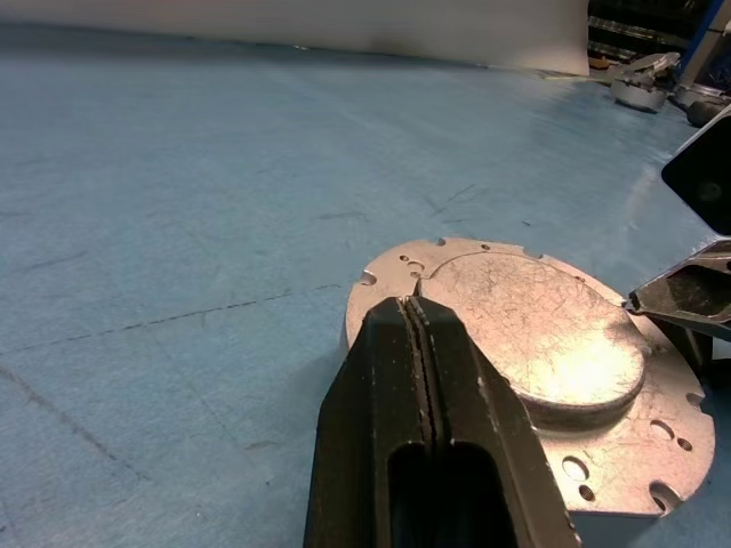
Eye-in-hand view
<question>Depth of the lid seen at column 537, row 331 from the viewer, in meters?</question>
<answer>I'd estimate 0.119 m.</answer>
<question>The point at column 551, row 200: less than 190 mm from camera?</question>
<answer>No.</answer>
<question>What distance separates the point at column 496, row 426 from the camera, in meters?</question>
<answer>Estimated at 0.063 m.</answer>
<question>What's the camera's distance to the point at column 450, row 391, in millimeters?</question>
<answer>The camera is 67 mm from the point at column 450, row 391.</answer>
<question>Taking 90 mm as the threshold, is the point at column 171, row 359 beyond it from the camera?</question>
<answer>Yes.</answer>
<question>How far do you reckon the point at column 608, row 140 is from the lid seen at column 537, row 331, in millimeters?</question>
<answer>486 mm or so.</answer>
